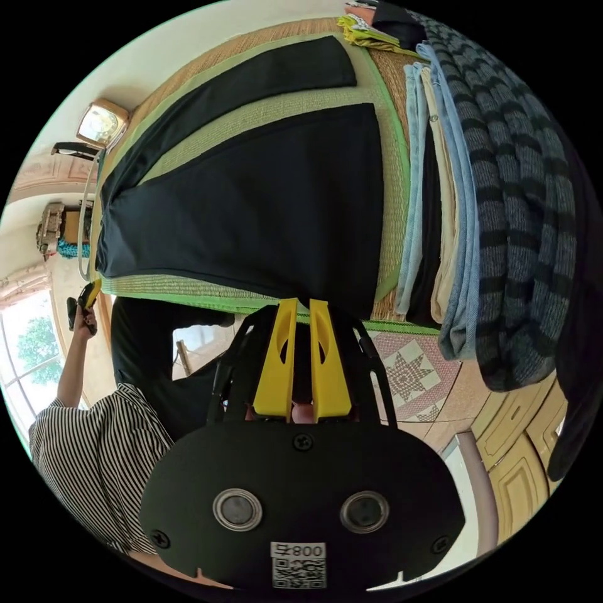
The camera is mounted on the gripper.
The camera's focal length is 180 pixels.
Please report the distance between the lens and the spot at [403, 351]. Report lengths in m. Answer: 0.757 metres
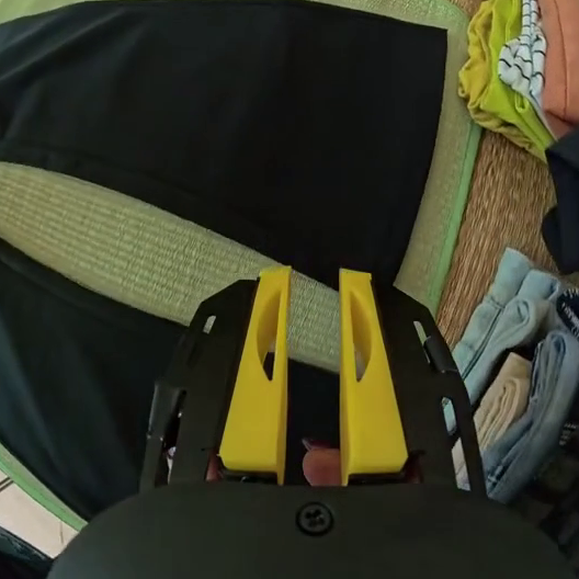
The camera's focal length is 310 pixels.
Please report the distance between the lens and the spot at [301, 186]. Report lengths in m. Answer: 0.208 metres
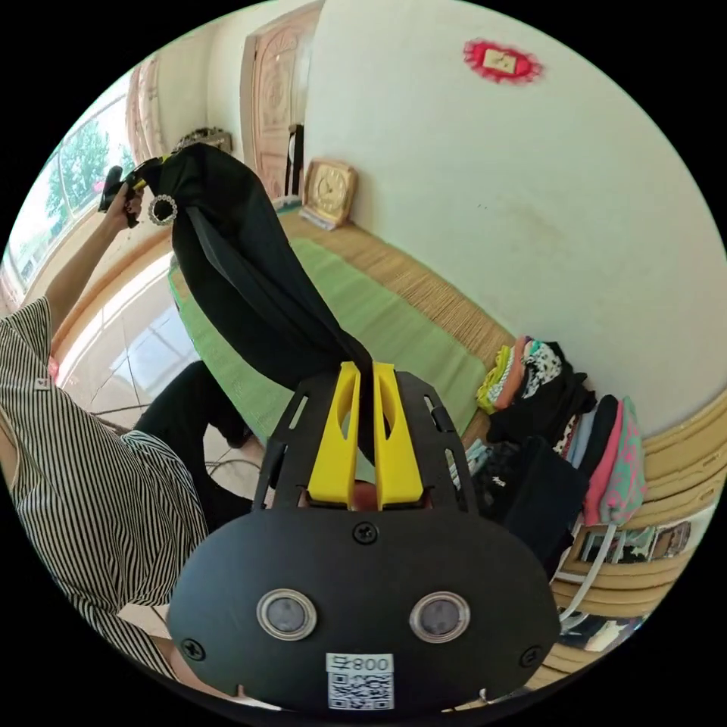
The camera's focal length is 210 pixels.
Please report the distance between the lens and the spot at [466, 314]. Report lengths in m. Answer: 0.703 metres
